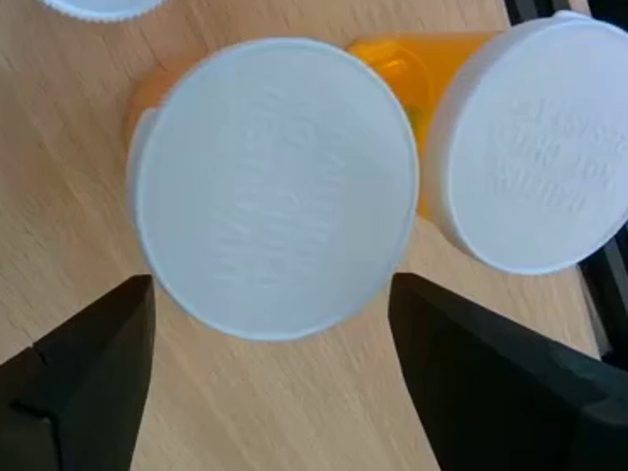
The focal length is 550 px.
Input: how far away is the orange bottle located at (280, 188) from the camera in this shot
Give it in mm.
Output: 79 millimeters
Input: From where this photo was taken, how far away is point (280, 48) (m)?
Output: 0.075 meters
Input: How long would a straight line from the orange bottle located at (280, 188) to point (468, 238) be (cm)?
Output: 3.6 centimeters
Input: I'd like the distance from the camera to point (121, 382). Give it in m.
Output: 0.077 meters
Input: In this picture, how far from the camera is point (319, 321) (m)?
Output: 0.088 meters
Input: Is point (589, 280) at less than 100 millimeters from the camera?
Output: no
